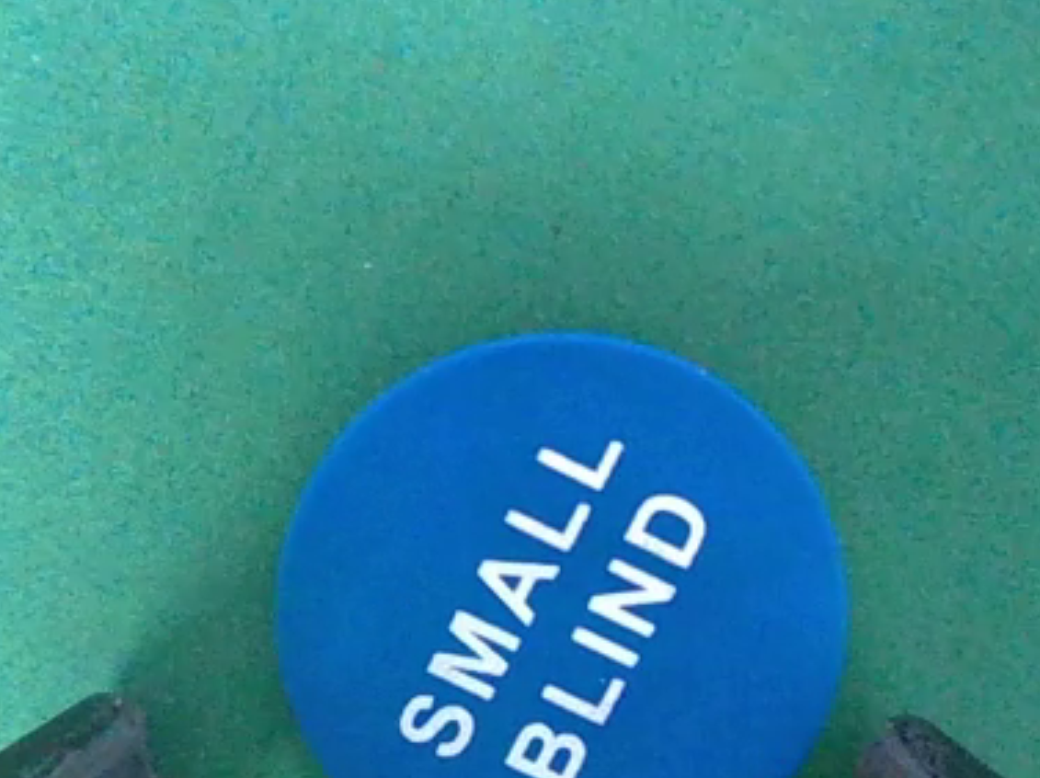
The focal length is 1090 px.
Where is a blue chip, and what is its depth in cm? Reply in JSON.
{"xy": [564, 622], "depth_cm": 9.0}
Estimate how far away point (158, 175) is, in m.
0.090
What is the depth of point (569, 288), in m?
0.091
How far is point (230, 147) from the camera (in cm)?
9.0
